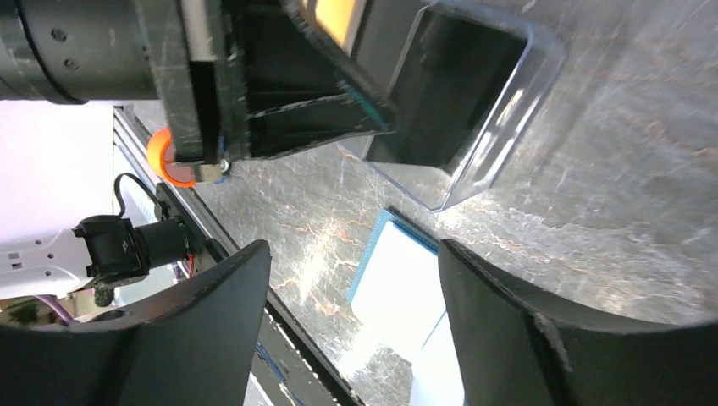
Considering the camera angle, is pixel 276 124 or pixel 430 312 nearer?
pixel 276 124

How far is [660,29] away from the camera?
0.165 meters

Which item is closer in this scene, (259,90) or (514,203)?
(259,90)

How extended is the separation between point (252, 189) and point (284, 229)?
65 mm

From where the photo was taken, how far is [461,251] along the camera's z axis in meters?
0.125

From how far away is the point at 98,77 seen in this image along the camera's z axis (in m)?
0.120

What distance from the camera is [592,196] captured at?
0.195 meters

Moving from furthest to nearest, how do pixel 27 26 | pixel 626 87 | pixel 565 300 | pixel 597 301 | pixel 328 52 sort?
pixel 597 301 → pixel 626 87 → pixel 328 52 → pixel 27 26 → pixel 565 300

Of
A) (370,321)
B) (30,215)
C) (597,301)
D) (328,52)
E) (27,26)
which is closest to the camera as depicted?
(27,26)

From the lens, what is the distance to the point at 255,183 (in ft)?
1.333

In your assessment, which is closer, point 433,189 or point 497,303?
point 497,303

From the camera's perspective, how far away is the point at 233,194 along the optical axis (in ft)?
1.452

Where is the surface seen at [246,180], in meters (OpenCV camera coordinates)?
(-0.126, -0.027, 0.417)

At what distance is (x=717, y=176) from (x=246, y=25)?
0.209 metres

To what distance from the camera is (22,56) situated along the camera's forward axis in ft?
0.360

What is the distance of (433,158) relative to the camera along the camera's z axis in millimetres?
253

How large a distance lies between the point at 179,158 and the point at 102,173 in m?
0.733

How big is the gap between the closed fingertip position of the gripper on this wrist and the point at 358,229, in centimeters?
16.6

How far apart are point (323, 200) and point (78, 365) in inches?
11.36

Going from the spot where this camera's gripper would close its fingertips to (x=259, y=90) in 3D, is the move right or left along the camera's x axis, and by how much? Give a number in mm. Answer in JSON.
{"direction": "left", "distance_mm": 40}

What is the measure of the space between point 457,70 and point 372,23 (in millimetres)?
78

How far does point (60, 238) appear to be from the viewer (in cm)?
40.2

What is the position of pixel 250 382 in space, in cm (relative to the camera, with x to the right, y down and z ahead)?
(-14.8, 24.6, 50.1)

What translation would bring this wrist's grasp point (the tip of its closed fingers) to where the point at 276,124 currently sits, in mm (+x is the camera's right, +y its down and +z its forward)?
(-36, -53, 16)

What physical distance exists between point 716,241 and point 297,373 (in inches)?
15.33

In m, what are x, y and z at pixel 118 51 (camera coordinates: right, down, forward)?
(-0.076, -0.049, 0.115)

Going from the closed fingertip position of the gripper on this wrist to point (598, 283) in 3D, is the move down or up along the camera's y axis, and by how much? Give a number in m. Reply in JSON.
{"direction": "down", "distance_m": 0.027}
